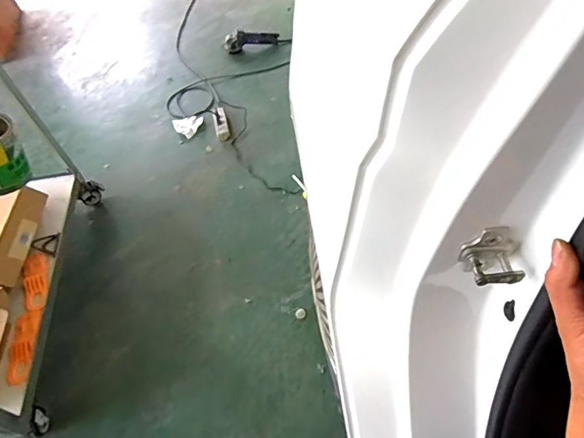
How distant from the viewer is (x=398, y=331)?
20.41 inches

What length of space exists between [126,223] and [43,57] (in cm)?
135.6

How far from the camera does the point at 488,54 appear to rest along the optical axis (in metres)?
0.290

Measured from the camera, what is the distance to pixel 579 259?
31.9 cm

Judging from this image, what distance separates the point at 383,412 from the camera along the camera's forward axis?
22.90 inches

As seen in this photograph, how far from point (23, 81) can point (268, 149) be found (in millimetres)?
1311

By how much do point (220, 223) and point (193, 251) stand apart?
14.3 cm

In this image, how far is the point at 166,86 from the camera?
7.091 ft

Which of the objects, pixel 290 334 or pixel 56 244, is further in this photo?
pixel 56 244

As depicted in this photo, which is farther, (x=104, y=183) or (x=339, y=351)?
(x=104, y=183)

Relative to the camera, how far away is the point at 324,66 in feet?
2.659

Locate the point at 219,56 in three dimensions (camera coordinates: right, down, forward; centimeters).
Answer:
(-36.2, -81.2, 224.3)

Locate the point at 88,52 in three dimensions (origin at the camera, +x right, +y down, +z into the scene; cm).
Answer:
(-107.1, -87.9, 238.9)

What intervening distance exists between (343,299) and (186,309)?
1.001 metres

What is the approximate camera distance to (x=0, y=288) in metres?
1.285

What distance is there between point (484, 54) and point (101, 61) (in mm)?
2410

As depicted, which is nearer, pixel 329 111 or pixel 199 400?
pixel 329 111

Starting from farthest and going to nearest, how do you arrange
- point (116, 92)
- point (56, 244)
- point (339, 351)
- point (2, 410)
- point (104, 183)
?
point (116, 92) > point (104, 183) > point (56, 244) > point (2, 410) > point (339, 351)

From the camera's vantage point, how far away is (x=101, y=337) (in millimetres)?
1393

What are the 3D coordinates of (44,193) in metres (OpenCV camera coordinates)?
(-0.852, -0.089, 1.569)

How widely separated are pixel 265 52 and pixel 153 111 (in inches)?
26.37

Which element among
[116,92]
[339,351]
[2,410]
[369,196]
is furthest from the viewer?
[116,92]

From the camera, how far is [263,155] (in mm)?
1894
